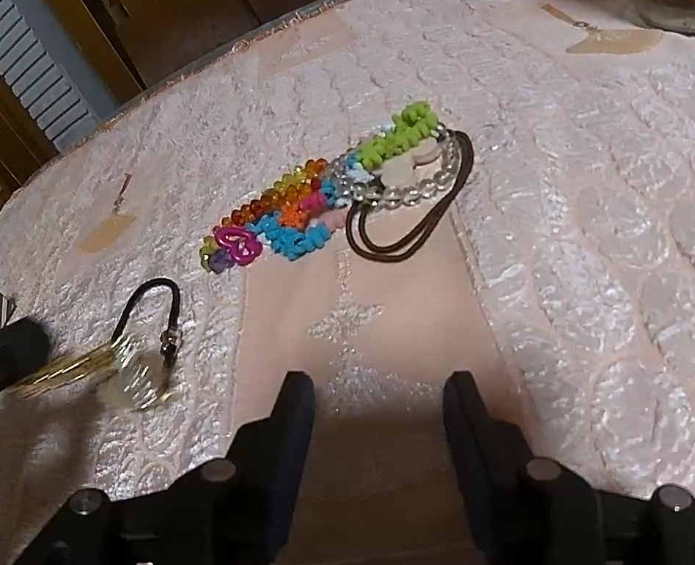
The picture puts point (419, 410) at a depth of 127 millimeters.
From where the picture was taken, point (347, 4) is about 447 millimeters away.
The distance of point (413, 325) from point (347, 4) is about 450 millimeters.
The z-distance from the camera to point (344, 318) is 161 millimeters.
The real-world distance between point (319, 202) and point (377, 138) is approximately 42 millimeters.
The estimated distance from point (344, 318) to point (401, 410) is 44 millimeters.
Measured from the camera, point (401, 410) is 129 millimeters away.
